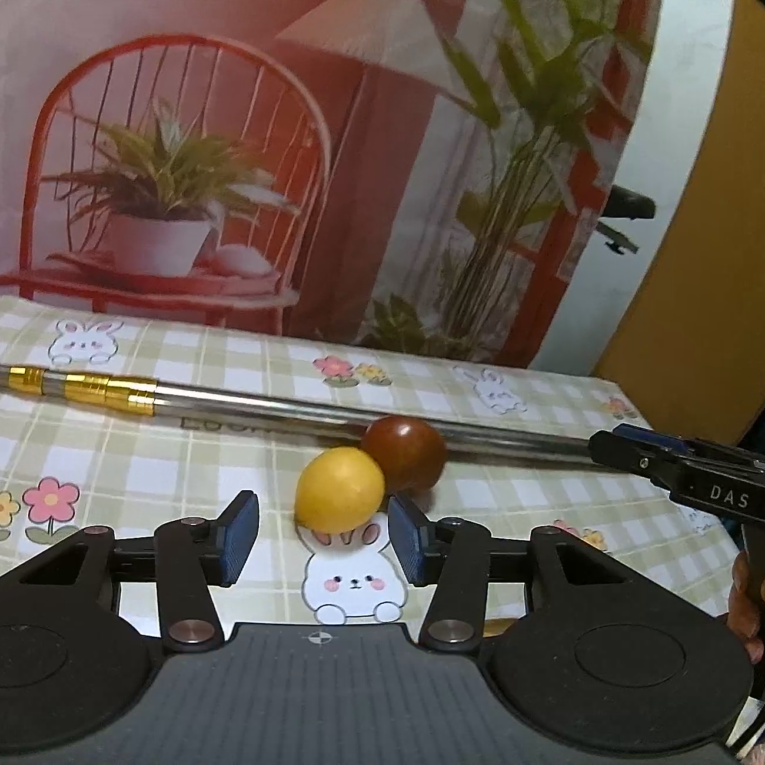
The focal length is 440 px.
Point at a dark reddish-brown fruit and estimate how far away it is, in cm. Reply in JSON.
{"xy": [404, 452], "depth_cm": 28.9}
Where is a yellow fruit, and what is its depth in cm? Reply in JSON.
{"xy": [339, 496], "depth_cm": 25.5}
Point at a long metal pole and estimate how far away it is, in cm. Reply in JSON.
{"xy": [270, 409], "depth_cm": 33.1}
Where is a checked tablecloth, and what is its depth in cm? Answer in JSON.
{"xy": [35, 459], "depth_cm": 25.7}
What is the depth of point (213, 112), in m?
0.43
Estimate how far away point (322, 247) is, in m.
0.58
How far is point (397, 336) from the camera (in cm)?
69.8
